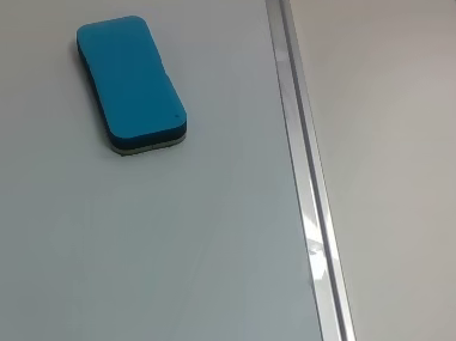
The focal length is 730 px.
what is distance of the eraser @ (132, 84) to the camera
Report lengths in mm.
492
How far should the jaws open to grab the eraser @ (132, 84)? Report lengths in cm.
5.2
